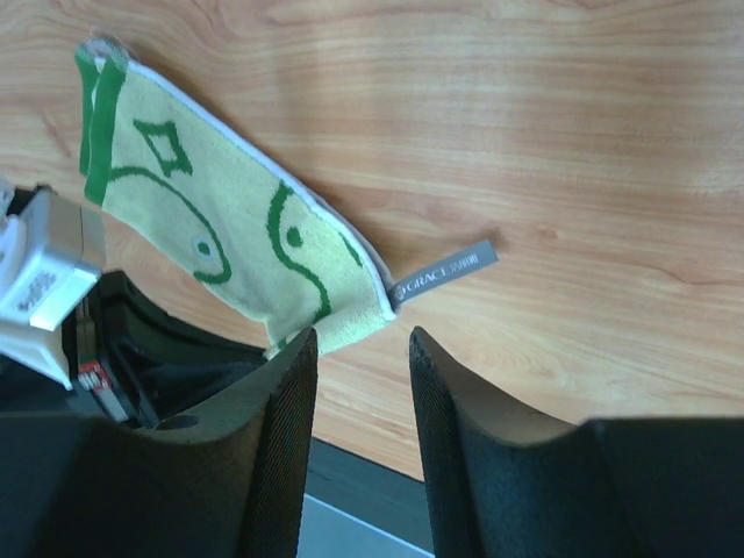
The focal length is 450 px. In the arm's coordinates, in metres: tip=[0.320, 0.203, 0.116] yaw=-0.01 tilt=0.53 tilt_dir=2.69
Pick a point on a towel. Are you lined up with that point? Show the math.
Towel: at (262, 241)
Spot straight below the gripper: (460, 208)
Error right in the image ~ -0.120 m
Error up in the image ~ -0.046 m
Image right, in the arm's axes = (cos(yaw), sin(yaw)) = (cos(-0.01), sin(-0.01)) = (1.000, -0.010)
Image up, in the arm's axes = (-sin(yaw), cos(yaw)) = (0.010, 1.000)
Move = error right * image right + error up * image up = -0.120 * (1.000, -0.010) + (-0.046) * (0.010, 1.000) = (-0.120, -0.045) m
Target = tip + move = (0.320, 0.203) + (-0.120, -0.045) = (0.200, 0.158) m
Length of the move = sqrt((-0.120)**2 + (-0.045)**2) = 0.128 m
Lined up (within 0.02 m)? 0.128 >= 0.02, so no
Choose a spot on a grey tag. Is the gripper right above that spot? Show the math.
Grey tag: at (479, 256)
Spot straight below the gripper: (460, 208)
Error right in the image ~ 0.013 m
Error up in the image ~ -0.021 m
Image right, in the arm's axes = (cos(yaw), sin(yaw)) = (cos(-0.01), sin(-0.01)) = (1.000, -0.010)
Image up, in the arm's axes = (-sin(yaw), cos(yaw)) = (0.010, 1.000)
Move = error right * image right + error up * image up = 0.013 * (1.000, -0.010) + (-0.021) * (0.010, 1.000) = (0.013, -0.021) m
Target = tip + move = (0.320, 0.203) + (0.013, -0.021) = (0.333, 0.182) m
Length of the move = sqrt(0.013**2 + (-0.021)**2) = 0.025 m
Lined up (within 0.02 m)? 0.025 >= 0.02, so no
